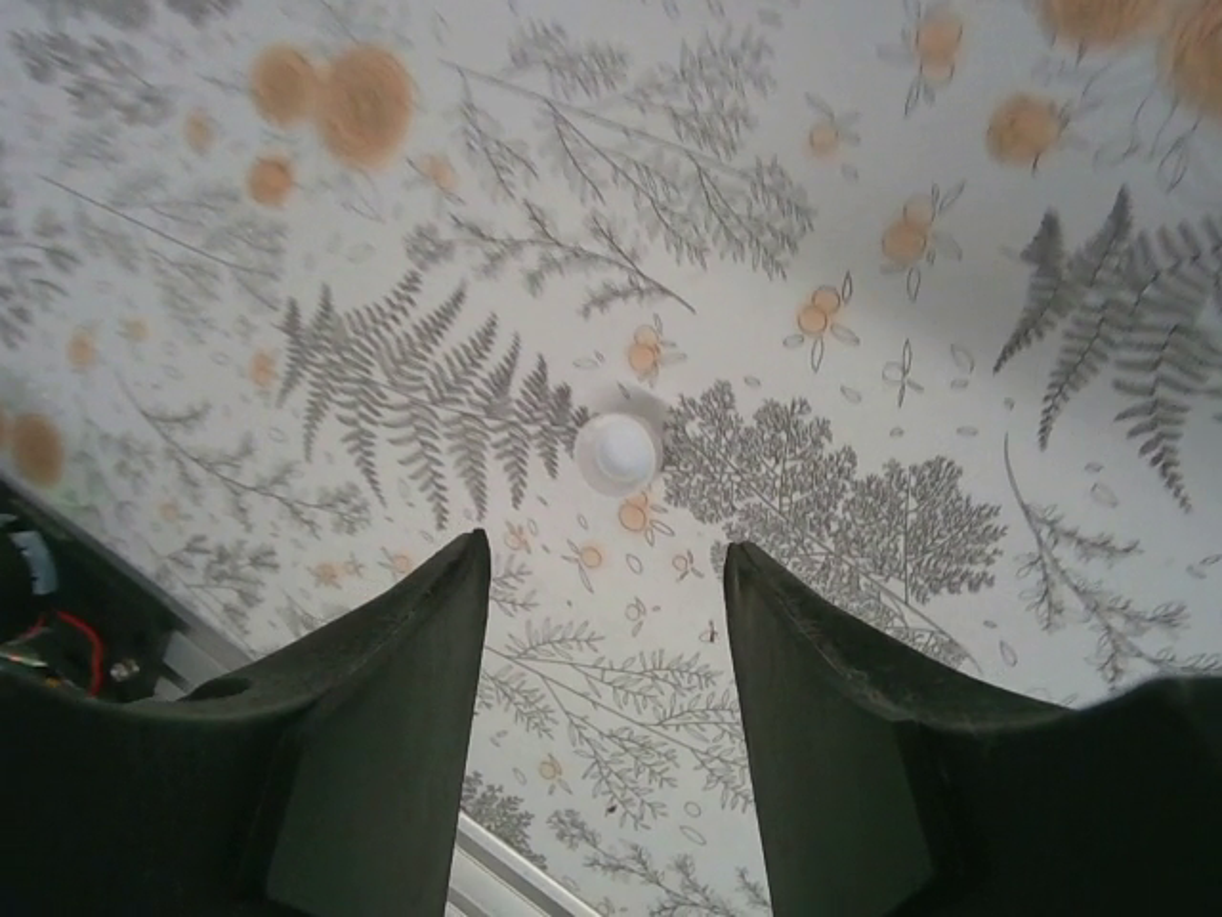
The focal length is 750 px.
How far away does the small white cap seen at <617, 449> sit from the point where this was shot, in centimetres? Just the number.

27.7

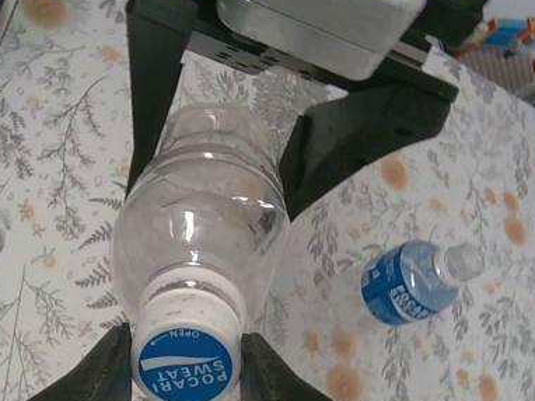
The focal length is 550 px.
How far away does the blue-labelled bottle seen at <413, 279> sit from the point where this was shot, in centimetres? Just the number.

41.9

